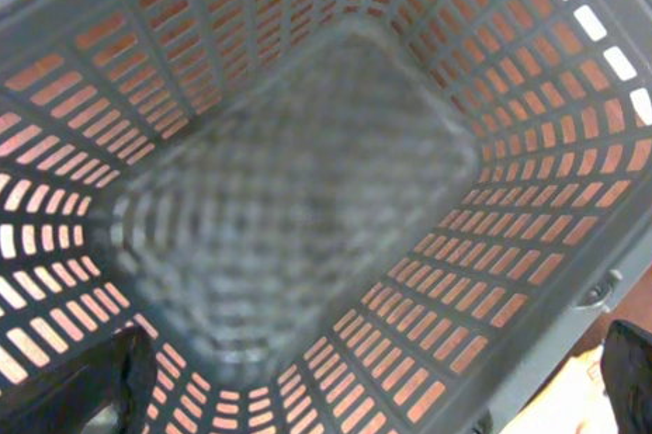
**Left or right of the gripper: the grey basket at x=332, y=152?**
left

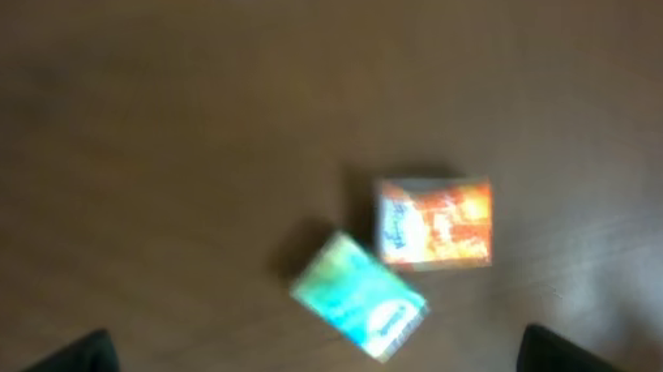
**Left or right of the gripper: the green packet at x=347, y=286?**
right

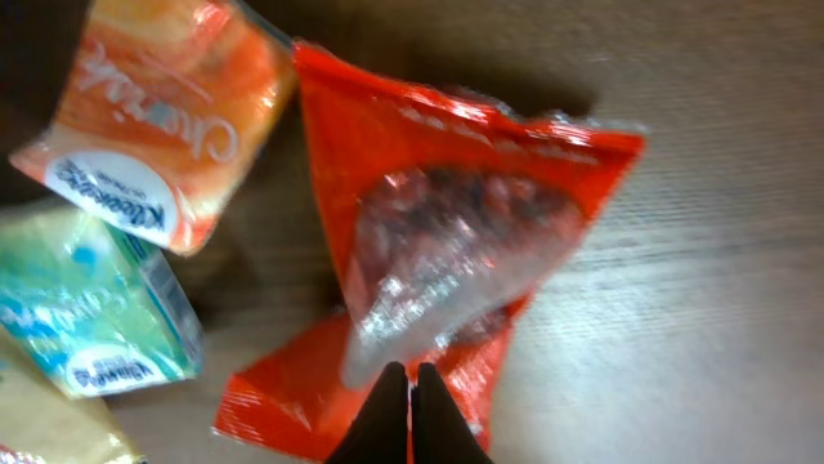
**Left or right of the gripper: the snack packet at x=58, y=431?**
left

